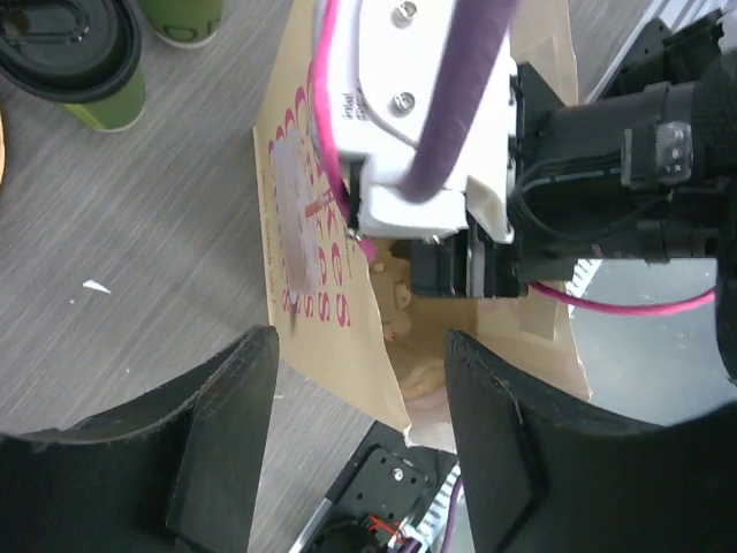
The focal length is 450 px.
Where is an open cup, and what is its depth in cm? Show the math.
Position in the image: (185, 17)
Edge pixels: (150, 24), (219, 24)
Size in pixels = 219 - 150 = 69 px
Real size: about 5.4 cm
Depth = focal length * real size / size in pixels = 450 * 5.4 / 69 = 35.2 cm
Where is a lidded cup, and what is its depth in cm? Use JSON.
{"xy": [69, 59], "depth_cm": 26.9}
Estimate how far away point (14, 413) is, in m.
0.362
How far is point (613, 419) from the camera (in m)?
0.073
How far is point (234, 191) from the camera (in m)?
0.414
